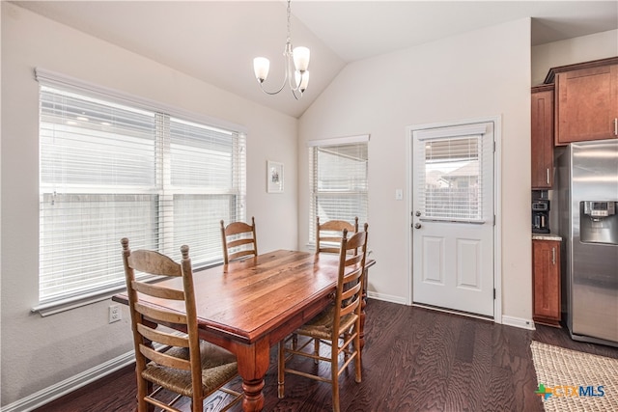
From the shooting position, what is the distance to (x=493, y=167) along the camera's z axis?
9.99 ft

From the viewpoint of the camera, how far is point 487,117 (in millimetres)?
3045

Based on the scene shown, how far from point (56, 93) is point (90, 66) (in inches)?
11.7

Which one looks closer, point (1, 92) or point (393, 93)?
point (1, 92)

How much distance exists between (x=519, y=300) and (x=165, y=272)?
127 inches

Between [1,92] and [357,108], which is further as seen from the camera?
[357,108]

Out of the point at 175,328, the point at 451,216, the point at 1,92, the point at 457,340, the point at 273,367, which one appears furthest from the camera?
the point at 451,216

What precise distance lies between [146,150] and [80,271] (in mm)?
1046

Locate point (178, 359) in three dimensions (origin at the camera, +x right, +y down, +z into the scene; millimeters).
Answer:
(-575, 674, 1311)

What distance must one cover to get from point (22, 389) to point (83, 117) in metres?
1.76

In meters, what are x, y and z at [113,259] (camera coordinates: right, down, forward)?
(-1.50, 0.41, 2.29)

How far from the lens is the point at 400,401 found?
1868 mm

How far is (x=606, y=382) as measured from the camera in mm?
2029

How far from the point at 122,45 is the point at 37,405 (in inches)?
97.5

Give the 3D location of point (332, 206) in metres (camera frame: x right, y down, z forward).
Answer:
(0.33, 0.01, 4.16)

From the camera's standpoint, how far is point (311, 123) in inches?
165

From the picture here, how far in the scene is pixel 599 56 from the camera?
10.0 ft

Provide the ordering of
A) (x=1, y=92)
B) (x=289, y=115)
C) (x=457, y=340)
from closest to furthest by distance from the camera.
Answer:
(x=1, y=92)
(x=457, y=340)
(x=289, y=115)

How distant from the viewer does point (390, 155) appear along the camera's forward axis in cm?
359

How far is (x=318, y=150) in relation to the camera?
4234 mm

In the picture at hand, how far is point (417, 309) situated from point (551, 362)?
127 cm

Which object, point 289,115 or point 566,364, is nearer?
point 566,364

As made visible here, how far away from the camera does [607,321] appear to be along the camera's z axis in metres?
2.51
